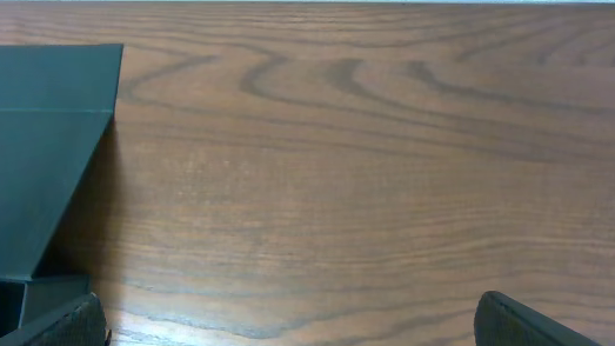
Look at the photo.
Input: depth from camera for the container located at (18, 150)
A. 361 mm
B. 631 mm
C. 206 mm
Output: A
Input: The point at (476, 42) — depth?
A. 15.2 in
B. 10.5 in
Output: A
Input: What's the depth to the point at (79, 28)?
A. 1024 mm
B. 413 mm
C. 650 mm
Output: B
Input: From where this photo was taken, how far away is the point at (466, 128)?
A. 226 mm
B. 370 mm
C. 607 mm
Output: B
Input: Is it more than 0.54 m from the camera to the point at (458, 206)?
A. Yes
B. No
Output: B
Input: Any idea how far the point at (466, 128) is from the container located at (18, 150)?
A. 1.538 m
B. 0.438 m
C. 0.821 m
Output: B
